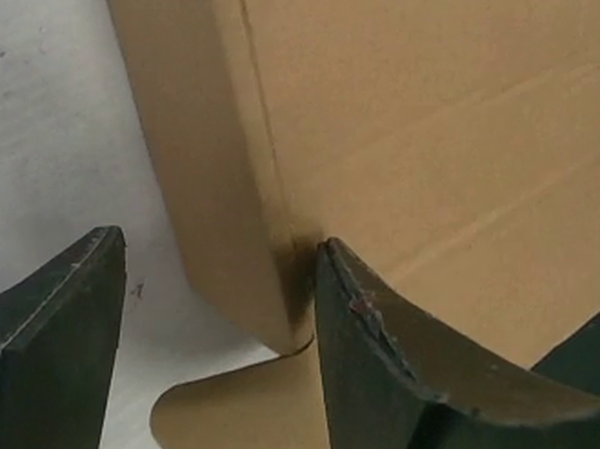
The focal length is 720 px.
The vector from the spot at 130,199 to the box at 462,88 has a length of 8.4 cm.
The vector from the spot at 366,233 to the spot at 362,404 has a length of 7.0 cm.
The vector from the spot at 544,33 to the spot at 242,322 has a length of 10.2 cm.
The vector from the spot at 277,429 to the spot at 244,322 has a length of 2.5 cm.
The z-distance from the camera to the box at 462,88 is 16.4 cm.
